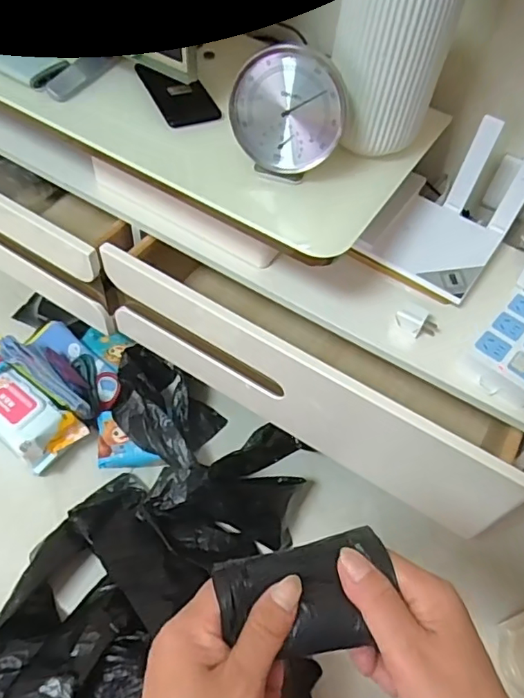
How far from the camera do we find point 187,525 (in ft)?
2.560

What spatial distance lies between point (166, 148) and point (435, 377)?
469mm

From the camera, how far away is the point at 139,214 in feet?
2.475

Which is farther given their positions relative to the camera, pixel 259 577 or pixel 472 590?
pixel 472 590

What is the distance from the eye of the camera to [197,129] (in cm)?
68.3

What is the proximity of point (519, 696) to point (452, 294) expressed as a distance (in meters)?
0.538

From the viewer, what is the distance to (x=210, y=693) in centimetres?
24.2

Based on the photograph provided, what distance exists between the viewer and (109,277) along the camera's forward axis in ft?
2.460

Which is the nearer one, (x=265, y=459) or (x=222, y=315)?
(x=222, y=315)

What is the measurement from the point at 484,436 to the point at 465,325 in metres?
0.177

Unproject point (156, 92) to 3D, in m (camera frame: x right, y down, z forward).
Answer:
(-0.133, -0.324, 0.673)

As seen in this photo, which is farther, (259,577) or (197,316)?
(197,316)

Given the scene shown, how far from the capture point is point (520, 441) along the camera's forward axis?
0.602 m

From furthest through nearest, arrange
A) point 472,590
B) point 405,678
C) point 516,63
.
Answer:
point 472,590
point 516,63
point 405,678

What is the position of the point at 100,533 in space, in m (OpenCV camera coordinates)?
(-0.225, 0.257, 0.743)

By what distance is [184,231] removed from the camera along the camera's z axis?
2.410 feet

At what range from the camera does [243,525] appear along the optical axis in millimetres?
775

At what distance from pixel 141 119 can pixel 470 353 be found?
52.2 centimetres

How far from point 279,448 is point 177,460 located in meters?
0.167

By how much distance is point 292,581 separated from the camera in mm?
281

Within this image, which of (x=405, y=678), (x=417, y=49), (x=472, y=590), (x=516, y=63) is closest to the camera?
(x=405, y=678)

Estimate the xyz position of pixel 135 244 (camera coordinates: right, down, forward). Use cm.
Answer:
(-18.2, -15.1, 77.1)

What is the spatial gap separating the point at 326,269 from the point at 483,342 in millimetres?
219
